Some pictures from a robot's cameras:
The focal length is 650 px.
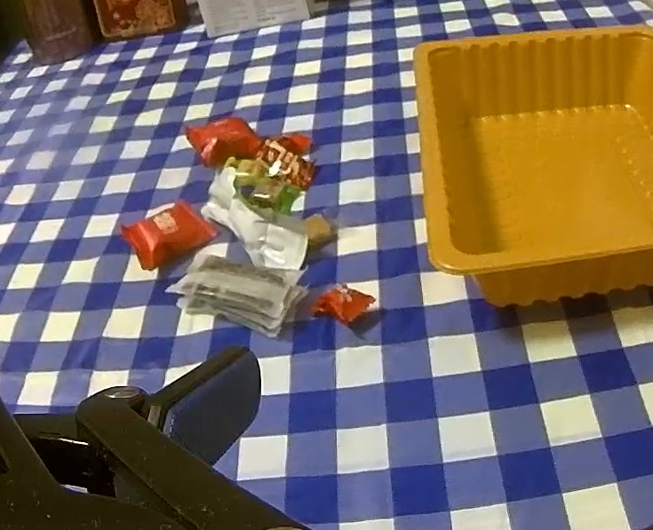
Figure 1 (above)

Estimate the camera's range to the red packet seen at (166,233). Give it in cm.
Approx. 47.7 cm.

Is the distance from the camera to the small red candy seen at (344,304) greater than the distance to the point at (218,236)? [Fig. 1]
No.

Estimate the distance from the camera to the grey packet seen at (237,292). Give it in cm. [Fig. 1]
Approx. 41.5 cm.

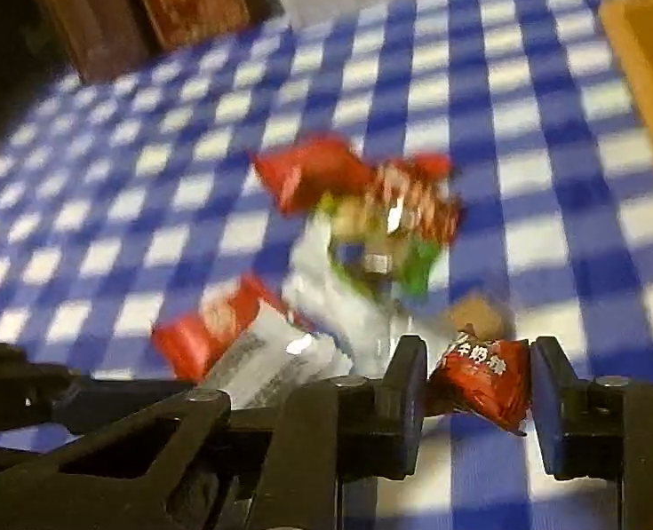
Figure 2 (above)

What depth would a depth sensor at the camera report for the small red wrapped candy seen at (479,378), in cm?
Approx. 13.0 cm.

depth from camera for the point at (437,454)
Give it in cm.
Approx. 23.3 cm.

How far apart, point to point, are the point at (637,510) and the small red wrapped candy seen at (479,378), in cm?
Approx. 6.9 cm.

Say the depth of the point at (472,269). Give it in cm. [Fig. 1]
Approx. 33.1 cm.

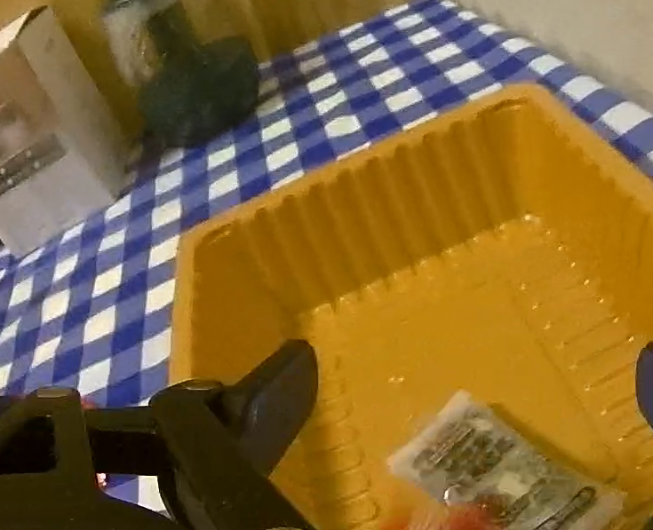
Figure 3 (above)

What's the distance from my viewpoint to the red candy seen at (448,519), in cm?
Approx. 22.3 cm.

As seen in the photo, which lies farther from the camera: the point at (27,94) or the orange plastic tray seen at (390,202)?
The point at (27,94).

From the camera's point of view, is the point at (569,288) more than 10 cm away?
Yes.

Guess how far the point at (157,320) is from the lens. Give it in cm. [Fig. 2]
Approx. 35.4 cm.

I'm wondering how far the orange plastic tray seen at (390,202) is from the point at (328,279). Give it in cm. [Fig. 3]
Approx. 5.4 cm.

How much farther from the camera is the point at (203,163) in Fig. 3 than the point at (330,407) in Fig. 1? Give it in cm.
22.5 cm.

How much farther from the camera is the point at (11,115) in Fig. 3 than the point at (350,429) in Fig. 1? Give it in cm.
19.2 cm.

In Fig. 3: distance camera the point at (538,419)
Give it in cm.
Approx. 25.9 cm.

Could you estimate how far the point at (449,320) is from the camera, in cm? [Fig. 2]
Approx. 25.6 cm.

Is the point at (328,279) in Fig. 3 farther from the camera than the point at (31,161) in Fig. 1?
No.

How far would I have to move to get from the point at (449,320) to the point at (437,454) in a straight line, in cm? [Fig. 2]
Approx. 5.3 cm.

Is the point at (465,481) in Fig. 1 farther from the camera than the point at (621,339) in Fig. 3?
Yes.

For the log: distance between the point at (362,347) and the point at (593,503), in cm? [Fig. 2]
Approx. 11.1 cm.

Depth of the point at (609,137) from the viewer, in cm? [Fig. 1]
Approx. 49.1 cm.

